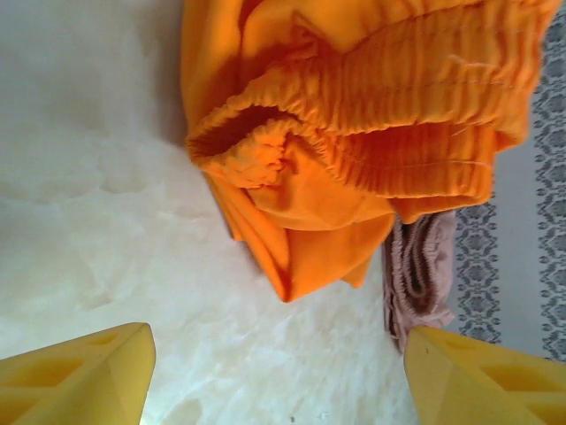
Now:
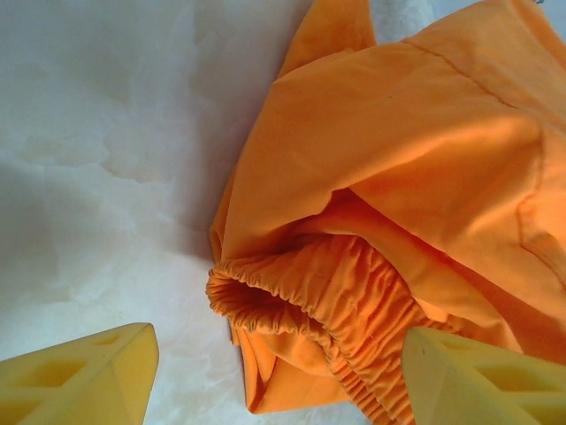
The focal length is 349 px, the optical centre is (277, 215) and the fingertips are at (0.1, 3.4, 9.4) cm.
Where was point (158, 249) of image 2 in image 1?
[168, 242]
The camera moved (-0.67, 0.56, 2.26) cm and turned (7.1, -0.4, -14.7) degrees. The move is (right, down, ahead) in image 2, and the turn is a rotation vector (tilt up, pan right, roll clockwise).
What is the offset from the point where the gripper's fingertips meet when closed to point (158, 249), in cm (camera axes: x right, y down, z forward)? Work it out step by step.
In image 1: (168, 242)
Lens distortion: small
Without the rotation = (168, 242) rotated by (-7.1, 0.4, 14.7) degrees = (160, 257)
Disparity in y = 257 - 249 = 8 px, too small to triangulate
Depth ≈ 13.6 cm
Right of the camera = (x - centre x) · depth / focal length = (158 - 277) · 13.6 / 349 = -4.6 cm
Down from the camera = (y - centre y) · depth / focal length = (249 - 215) · 13.6 / 349 = 1.3 cm
Offset = (right, down, depth) - fingertips = (-4.6, 1.3, 13.6) - (0.1, 3.4, 9.4) = (-4.7, -2.1, 4.2) cm
Would the fingertips close on that exact spot? no
